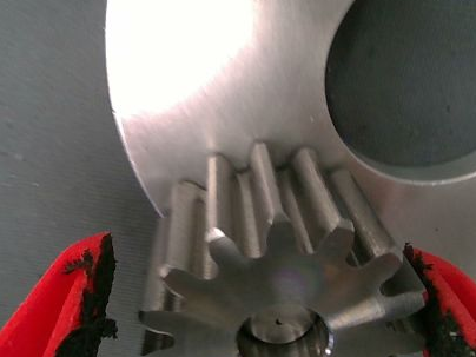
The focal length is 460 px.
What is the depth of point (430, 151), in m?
0.11
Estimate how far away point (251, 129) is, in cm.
9.4
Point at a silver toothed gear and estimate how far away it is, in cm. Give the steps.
Position in the image: (278, 310)
Edge pixels: (149, 284), (420, 284)
Size in pixels = 420 - 149 = 271 px
Actual size ~ 4.5 cm
Distance = focal length * actual size / size in pixels = 460 * 4.5 / 271 = 7.6 cm
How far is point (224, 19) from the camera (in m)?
0.09
